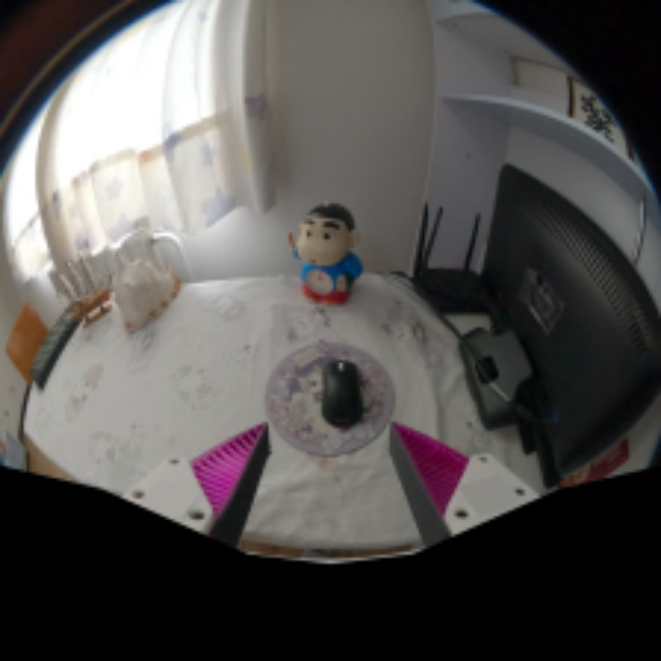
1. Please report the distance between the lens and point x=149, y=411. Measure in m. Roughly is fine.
Maybe 0.39 m.
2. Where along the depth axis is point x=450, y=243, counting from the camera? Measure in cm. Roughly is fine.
The camera is 79 cm from point x=450, y=243.
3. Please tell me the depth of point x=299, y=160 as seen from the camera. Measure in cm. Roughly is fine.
Point x=299, y=160 sits about 63 cm away.
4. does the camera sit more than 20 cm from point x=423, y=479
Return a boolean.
false
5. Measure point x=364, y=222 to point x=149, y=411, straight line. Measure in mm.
Approximately 791 mm.
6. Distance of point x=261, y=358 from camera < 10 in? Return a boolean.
false
